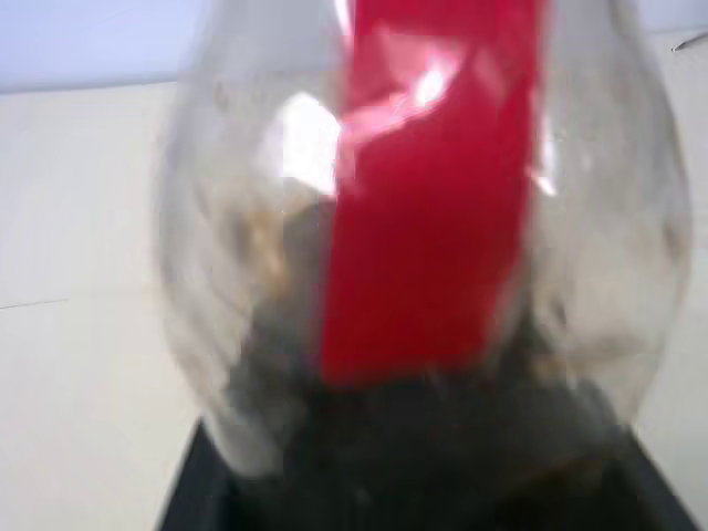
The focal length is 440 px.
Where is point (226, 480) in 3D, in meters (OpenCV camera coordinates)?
(-0.019, 0.031, 0.063)

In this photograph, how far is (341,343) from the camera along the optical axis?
99mm

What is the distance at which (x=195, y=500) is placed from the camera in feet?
0.205

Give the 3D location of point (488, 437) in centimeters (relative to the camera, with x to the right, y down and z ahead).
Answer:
(2.0, 2.5, 6.5)

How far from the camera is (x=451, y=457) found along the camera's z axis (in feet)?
0.212

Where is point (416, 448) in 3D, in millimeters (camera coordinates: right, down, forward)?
(9, 25, 60)

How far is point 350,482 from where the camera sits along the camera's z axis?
69 millimetres

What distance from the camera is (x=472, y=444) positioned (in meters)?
0.065

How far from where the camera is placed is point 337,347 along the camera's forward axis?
0.321ft

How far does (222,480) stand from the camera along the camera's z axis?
64 millimetres

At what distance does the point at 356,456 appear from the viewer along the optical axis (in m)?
0.060

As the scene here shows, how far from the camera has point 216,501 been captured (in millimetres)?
61
